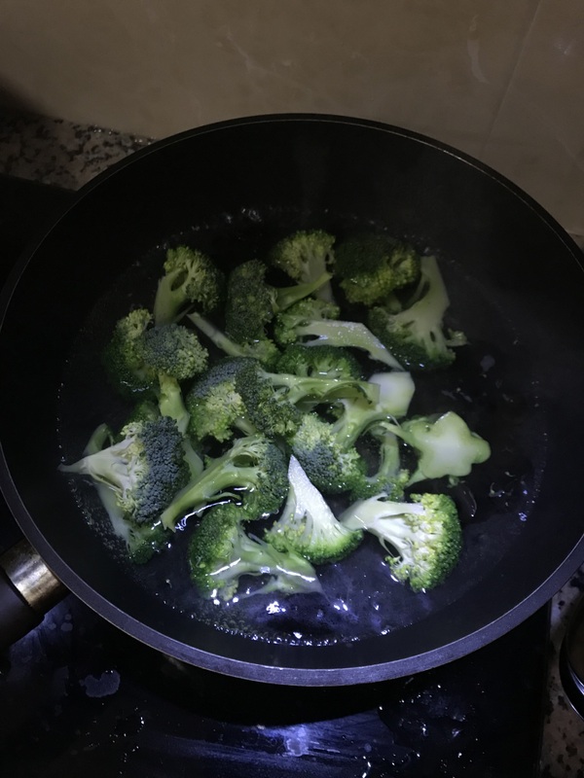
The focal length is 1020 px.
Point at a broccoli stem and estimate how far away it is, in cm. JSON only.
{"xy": [347, 338], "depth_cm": 51.5}
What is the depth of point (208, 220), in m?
0.535
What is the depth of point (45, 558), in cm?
41.3
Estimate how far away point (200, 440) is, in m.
0.493
